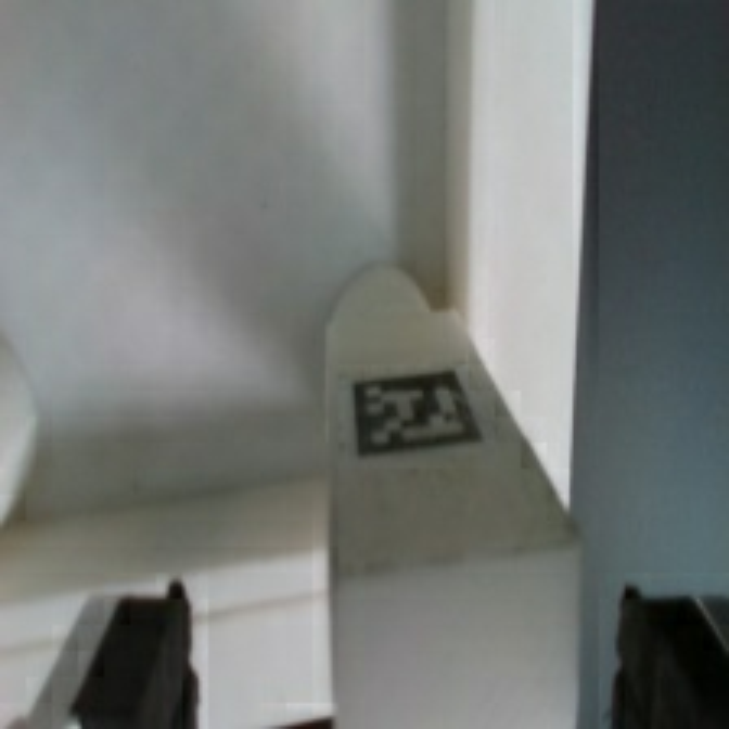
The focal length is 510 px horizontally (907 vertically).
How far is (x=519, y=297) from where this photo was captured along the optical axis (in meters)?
0.13

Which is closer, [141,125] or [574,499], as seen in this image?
[141,125]

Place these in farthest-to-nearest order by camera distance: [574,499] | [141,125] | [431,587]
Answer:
1. [574,499]
2. [141,125]
3. [431,587]

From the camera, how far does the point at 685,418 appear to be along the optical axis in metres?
0.17

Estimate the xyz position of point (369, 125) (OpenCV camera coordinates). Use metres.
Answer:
(0.000, -0.036, 0.142)

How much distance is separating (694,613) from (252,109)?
11.8cm

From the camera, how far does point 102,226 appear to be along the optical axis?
5.55 inches

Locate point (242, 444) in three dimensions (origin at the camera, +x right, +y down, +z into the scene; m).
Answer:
(-0.038, 0.014, 0.155)

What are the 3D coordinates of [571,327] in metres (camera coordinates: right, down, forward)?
(0.050, -0.004, 0.128)

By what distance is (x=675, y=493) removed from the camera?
0.17 metres

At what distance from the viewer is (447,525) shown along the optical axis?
0.07 m

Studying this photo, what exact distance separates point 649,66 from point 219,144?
0.397ft

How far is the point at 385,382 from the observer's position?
0.321ft

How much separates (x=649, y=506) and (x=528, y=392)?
6.9 cm

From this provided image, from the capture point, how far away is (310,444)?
0.16m

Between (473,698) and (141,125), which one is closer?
(473,698)

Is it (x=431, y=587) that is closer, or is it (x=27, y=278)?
(x=431, y=587)

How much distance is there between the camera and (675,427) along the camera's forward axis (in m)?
0.17

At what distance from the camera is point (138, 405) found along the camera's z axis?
0.15 metres

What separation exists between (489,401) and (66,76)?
118 millimetres

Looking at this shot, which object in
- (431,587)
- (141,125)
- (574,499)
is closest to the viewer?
(431,587)

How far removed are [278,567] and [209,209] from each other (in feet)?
0.19
